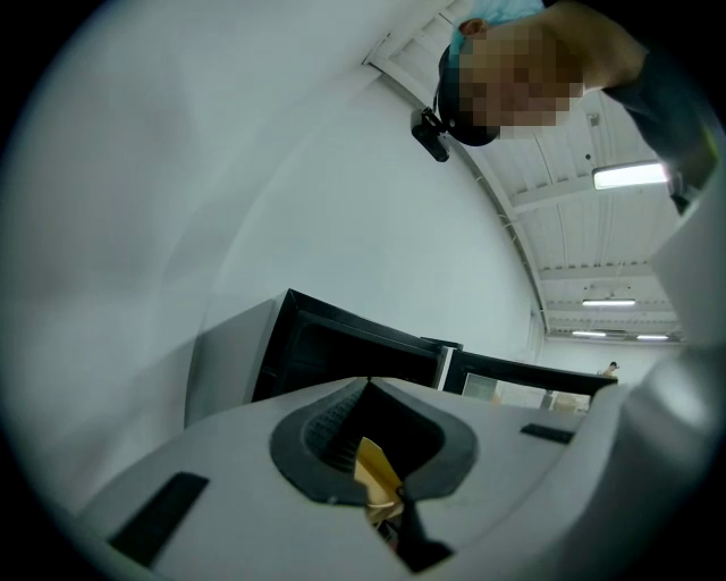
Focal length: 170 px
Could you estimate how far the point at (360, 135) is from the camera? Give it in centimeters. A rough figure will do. 64
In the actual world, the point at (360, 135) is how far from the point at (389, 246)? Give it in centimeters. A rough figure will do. 56
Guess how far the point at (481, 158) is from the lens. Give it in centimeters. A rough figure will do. 114
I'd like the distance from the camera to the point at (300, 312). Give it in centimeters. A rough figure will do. 22
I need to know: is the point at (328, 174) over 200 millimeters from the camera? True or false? true
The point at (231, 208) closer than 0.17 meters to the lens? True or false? false
